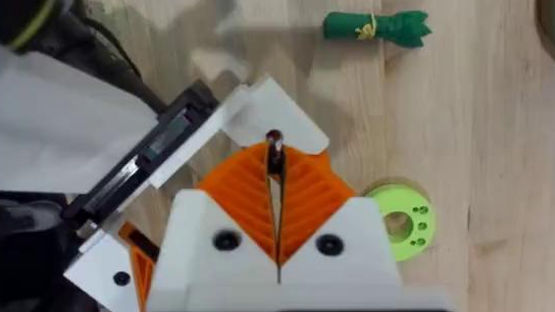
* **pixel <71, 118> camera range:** 5.7 inches.
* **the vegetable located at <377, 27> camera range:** 13.6 inches.
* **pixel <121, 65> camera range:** 8.1 inches.
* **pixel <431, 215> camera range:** 16.1 inches.
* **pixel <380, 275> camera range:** 4.3 inches.
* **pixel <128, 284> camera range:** 9.1 inches.
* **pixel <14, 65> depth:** 4.4 inches.
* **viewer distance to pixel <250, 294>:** 4.1 inches.
